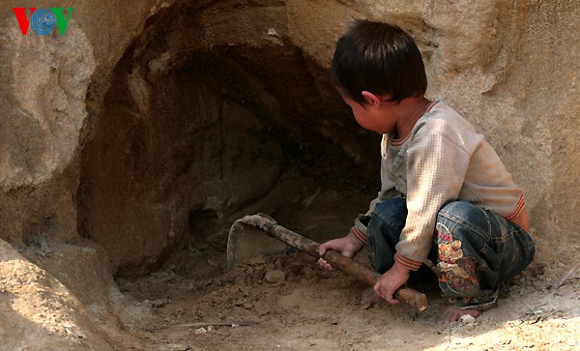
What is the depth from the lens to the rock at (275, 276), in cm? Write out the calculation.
Edges: (264, 276), (285, 276)
Real size across the line of sight ≈ 6.6 cm
Size in pixels = 285 − 264 = 21 px
Focal length ≈ 770 px
Distance = focal length × real size / size in pixels = 770 × 6.6 / 21 = 242.0 cm
